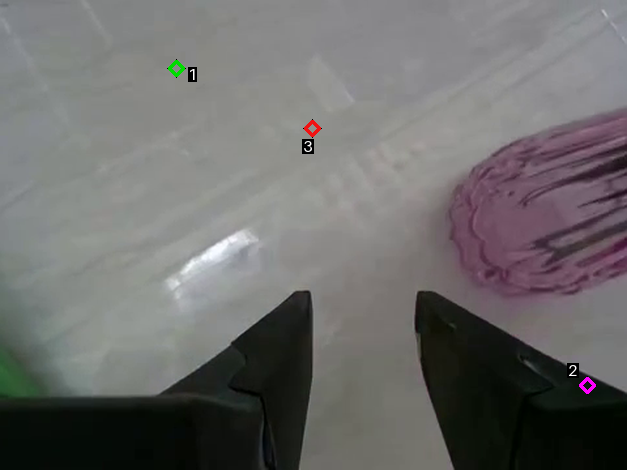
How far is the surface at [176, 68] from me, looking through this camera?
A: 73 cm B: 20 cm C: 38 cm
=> B
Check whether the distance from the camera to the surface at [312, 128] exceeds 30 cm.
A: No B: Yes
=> A
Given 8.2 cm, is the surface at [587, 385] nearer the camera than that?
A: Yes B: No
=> A
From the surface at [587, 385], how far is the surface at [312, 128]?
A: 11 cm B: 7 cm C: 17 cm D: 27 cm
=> C
